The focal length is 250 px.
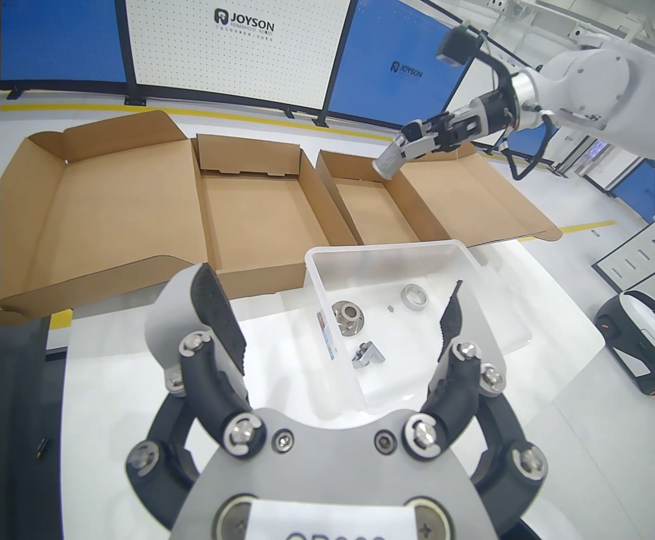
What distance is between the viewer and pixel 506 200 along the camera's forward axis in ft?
1.871

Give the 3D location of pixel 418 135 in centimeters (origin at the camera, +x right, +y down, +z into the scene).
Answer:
(14.5, -20.3, 35.8)

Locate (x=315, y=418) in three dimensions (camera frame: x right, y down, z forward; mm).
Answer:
(-7, 176, 289)

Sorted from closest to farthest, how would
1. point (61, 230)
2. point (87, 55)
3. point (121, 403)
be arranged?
point (121, 403), point (61, 230), point (87, 55)

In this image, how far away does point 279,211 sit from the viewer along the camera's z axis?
0.486m

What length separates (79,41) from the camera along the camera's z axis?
123.8cm

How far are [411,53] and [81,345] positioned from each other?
2.514 meters

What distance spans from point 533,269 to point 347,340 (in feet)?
1.893

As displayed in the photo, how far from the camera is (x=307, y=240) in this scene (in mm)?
460

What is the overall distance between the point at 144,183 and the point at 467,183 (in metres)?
0.699

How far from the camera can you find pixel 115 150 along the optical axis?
417 mm

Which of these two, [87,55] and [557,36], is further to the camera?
[557,36]

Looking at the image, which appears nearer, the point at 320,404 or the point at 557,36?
the point at 320,404

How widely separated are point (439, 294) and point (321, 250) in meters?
0.279

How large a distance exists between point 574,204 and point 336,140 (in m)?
2.590

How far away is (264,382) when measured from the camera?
29.9cm

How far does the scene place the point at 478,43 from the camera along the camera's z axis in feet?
0.855

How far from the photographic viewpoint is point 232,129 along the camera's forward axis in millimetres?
1595

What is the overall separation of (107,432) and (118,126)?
469mm

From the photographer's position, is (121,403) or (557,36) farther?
(557,36)

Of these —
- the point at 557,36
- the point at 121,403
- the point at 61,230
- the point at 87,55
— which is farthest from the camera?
the point at 557,36

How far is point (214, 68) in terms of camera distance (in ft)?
5.000

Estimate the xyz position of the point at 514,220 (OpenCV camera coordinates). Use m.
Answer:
(0.437, -0.116, 0.536)
